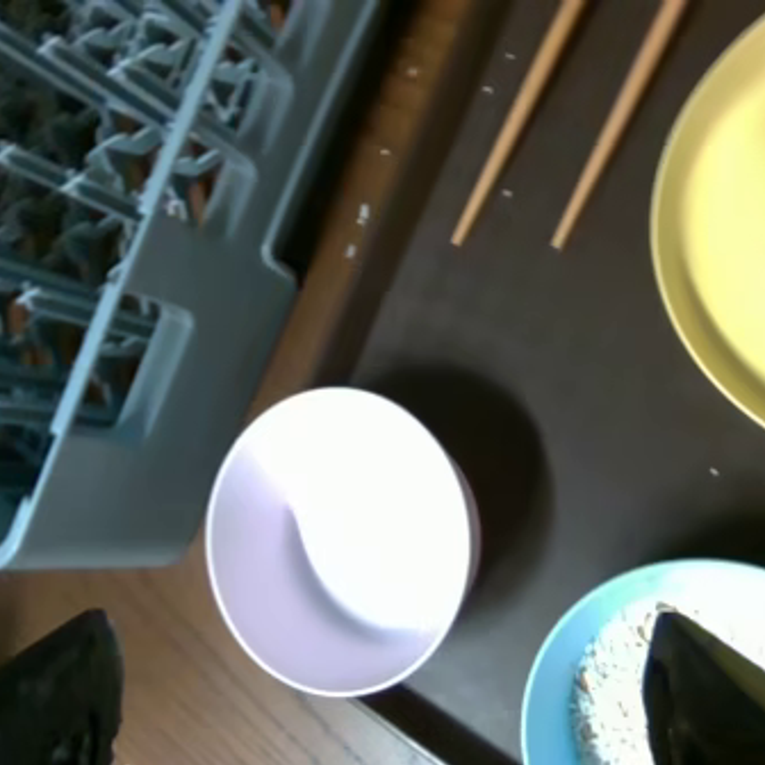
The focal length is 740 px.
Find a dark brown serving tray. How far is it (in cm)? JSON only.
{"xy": [508, 333], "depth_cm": 31.5}
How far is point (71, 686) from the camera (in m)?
0.083
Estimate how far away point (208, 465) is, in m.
0.367
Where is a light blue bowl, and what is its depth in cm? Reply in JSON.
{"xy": [741, 593], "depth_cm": 23.3}
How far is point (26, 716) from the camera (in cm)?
7.3
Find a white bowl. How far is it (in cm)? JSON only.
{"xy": [342, 511], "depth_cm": 33.8}
